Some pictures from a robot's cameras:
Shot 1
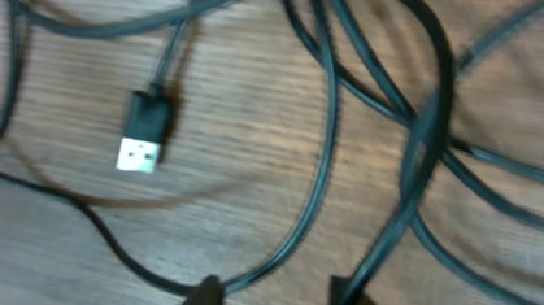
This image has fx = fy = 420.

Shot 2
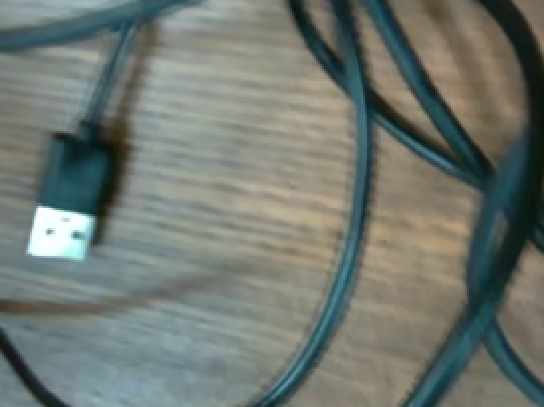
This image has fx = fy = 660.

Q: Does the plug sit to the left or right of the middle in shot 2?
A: left
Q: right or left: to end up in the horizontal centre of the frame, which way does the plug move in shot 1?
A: right
